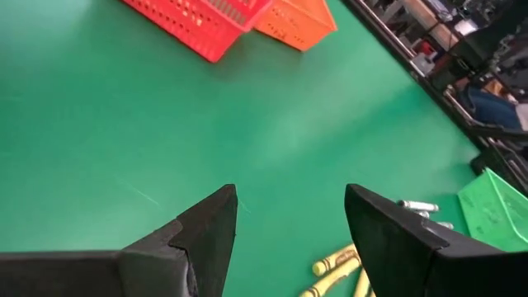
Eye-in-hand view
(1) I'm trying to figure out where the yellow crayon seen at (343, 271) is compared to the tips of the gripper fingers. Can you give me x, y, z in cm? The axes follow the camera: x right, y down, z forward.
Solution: (4.9, 7.4, 9.5)
